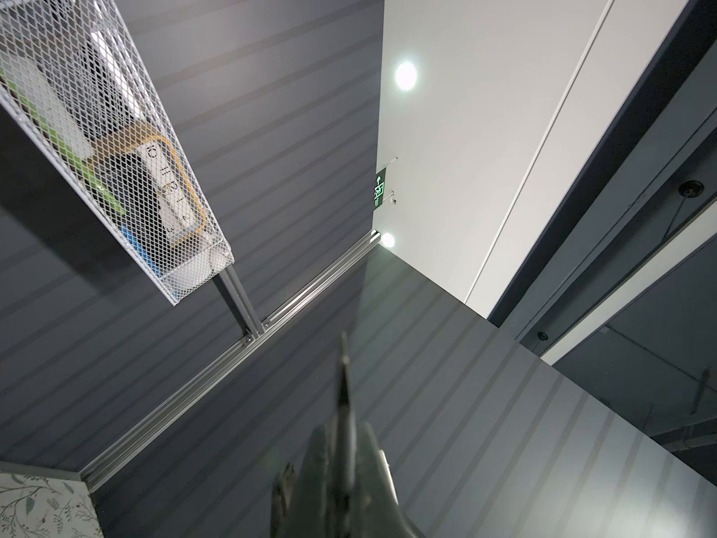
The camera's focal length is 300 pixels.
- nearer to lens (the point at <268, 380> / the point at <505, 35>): The point at <268, 380>
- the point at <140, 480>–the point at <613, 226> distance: 2.6 m
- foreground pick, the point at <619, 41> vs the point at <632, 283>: The point at <619, 41>
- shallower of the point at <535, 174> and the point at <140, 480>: The point at <140, 480>
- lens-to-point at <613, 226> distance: 2.0 m
